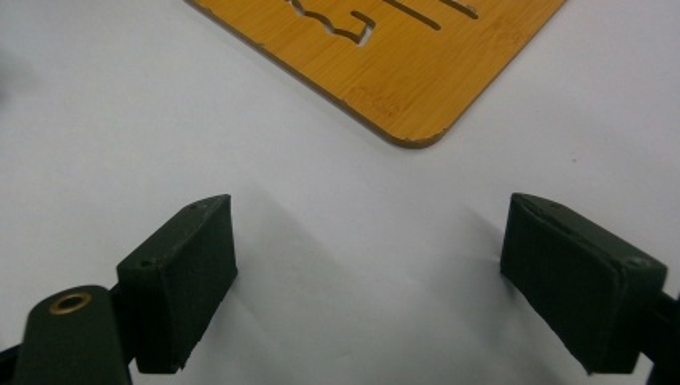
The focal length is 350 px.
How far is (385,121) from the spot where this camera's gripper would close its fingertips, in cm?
3.3

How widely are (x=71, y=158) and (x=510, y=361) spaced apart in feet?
0.500

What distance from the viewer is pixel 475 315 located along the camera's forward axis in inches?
3.76

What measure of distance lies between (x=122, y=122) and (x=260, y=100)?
51 mm

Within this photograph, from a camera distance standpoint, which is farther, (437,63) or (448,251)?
(437,63)

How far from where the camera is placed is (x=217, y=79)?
0.134 meters

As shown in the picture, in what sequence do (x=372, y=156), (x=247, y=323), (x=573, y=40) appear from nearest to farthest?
(x=247, y=323) < (x=372, y=156) < (x=573, y=40)

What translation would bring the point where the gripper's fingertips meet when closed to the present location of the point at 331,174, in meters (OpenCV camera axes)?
(-0.012, -0.012, 0.003)

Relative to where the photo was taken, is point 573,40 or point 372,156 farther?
point 573,40

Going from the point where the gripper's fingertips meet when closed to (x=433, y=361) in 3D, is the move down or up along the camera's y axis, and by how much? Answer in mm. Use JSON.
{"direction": "down", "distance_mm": 38}

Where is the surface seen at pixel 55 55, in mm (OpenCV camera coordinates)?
(-117, -56, 143)

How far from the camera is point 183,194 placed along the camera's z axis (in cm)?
11.3

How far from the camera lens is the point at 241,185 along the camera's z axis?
11.4 cm

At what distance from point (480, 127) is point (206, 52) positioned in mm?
110

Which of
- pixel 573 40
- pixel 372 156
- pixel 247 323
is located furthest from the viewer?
pixel 573 40

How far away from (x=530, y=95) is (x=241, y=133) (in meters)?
0.105

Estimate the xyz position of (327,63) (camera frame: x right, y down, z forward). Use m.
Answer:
(-0.004, -0.049, 0.132)

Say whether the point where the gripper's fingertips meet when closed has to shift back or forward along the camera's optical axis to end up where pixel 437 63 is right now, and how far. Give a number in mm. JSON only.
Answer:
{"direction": "forward", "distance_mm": 18}

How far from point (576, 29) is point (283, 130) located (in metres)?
0.126

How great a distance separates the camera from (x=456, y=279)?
0.327ft

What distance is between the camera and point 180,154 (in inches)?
4.71

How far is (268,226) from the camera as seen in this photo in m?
0.108

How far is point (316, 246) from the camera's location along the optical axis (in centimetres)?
10.5

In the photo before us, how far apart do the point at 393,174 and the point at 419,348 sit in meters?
0.053

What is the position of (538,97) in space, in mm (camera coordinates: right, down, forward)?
(73, -35, 126)

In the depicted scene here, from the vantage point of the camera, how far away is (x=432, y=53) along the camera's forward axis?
0.133 metres

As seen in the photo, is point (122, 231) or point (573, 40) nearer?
point (122, 231)
